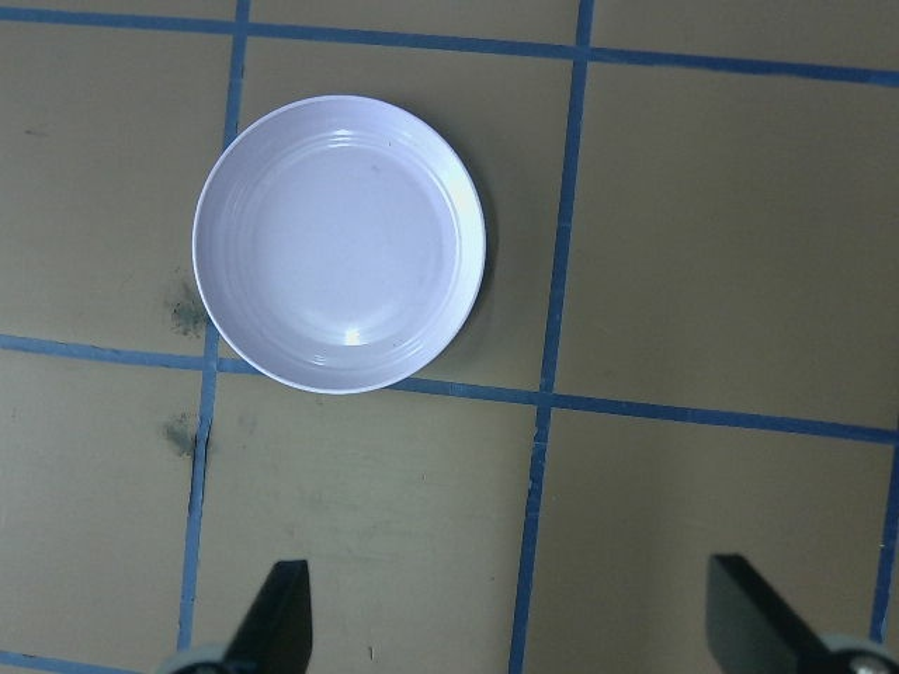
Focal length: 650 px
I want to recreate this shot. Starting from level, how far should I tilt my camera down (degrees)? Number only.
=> 85
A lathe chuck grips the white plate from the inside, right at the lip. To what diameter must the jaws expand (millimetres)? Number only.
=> 188
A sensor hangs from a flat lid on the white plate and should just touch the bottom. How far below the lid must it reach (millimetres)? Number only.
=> 22
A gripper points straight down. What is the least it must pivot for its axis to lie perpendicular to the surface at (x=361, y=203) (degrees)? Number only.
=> 2
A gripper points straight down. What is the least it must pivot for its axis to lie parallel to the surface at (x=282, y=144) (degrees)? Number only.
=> 55
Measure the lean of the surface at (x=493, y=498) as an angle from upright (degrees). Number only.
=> 90
